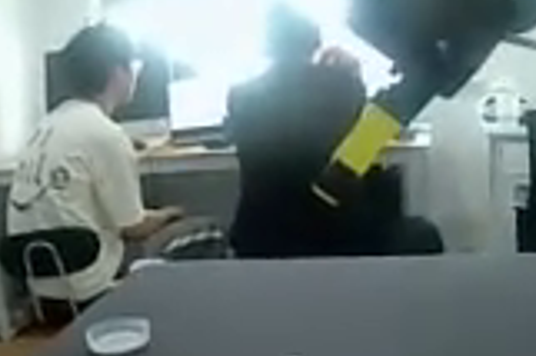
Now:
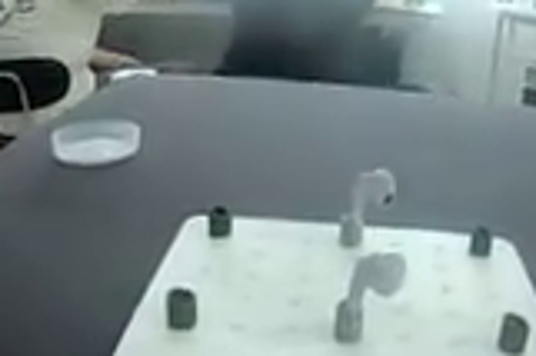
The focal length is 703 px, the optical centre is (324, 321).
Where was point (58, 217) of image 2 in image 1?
out of view
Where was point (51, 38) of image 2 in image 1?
[82, 209]
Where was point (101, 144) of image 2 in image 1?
[122, 336]
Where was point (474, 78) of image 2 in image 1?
[476, 194]
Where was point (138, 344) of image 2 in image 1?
out of view
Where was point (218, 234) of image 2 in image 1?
out of view
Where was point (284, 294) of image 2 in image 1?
out of view
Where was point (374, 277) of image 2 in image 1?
out of view
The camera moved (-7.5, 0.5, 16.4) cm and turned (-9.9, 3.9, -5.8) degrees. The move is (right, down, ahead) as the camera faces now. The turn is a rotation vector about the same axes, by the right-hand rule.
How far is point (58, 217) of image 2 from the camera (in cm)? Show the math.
In image 1: out of view, so can't triangulate
Depth ≈ 34.6 cm
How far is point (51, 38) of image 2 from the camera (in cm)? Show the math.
In image 1: (82, 209)
Lens distortion: too large to triangulate
Depth ≈ 144.7 cm
